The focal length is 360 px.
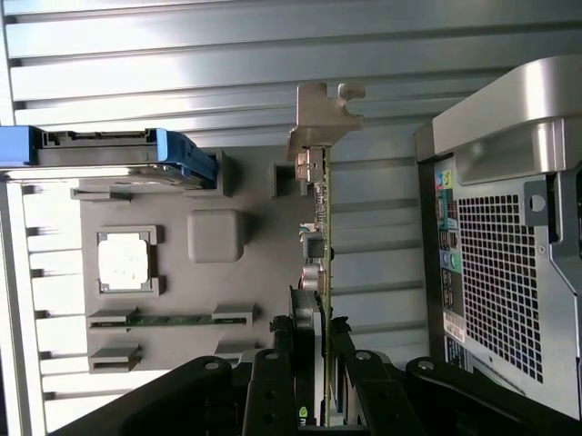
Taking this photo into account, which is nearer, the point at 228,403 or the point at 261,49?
the point at 228,403

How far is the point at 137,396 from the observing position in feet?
0.28

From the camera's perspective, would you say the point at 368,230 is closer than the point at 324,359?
No

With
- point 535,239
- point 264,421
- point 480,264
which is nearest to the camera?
point 264,421

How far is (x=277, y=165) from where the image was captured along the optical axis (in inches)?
11.86

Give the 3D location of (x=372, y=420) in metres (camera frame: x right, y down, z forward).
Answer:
(0.017, 0.042, 0.075)

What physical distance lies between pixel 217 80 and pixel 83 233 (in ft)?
0.63

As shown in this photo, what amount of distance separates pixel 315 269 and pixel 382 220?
0.650 ft

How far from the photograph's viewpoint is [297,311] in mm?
148

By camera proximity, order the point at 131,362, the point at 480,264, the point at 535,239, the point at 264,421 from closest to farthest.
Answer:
the point at 264,421
the point at 535,239
the point at 480,264
the point at 131,362

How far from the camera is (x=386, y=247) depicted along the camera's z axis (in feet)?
1.12

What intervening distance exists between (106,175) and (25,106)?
0.752 feet

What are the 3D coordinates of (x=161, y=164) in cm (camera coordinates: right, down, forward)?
(-6.8, -3.0, 18.8)

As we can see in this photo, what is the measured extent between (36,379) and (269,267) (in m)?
0.25

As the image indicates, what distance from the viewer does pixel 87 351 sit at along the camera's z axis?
33.8cm

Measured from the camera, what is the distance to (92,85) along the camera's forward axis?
33.8 cm

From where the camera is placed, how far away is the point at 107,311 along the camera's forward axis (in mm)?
327

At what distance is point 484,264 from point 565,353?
3.13 inches

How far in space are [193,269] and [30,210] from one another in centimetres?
16.8

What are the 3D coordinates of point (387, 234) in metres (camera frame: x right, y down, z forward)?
(0.093, 0.012, 0.342)

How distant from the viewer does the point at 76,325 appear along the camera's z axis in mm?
344

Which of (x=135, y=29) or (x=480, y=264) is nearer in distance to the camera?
(x=480, y=264)

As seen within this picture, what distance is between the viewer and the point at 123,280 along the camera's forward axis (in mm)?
320
